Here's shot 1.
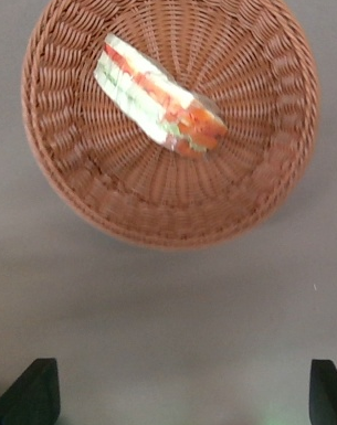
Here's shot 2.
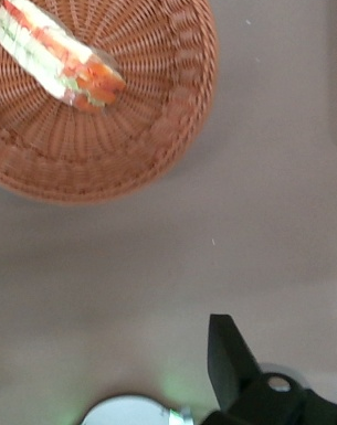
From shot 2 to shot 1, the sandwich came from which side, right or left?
left
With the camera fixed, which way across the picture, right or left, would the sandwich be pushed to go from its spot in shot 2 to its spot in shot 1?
right
